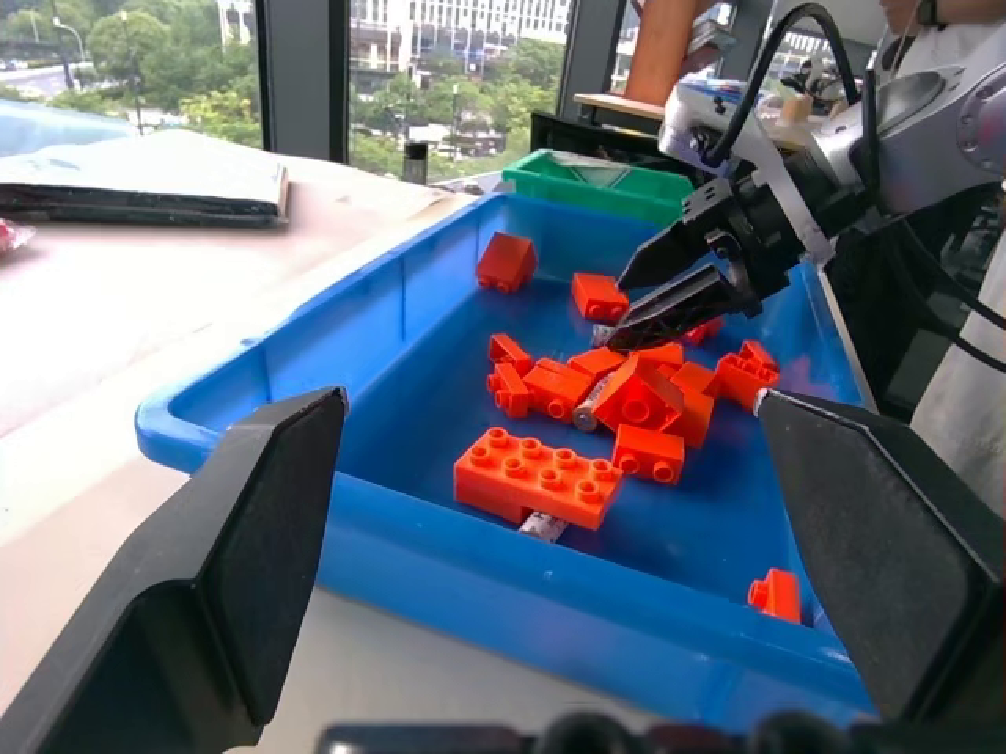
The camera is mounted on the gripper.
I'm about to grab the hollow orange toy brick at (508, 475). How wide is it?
2.9 cm

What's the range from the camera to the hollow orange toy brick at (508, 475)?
23.5 cm

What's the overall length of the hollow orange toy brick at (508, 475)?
6.0 cm

